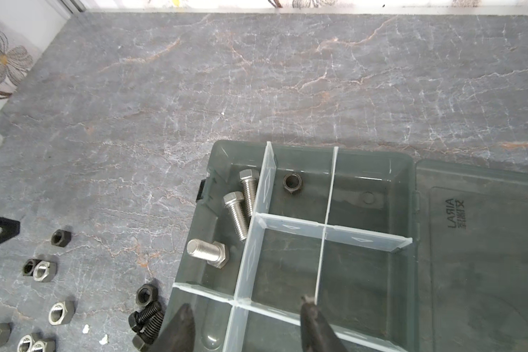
Going sideways from the left border of the picture to the lid at x=486, y=271, would the path cross the black nut at x=60, y=238's horizontal position? yes
Suppose a pointer is wrongly resting on the lid at x=486, y=271 instead of the black nut at x=60, y=238. To fix it, should it slide right or left in the picture? left
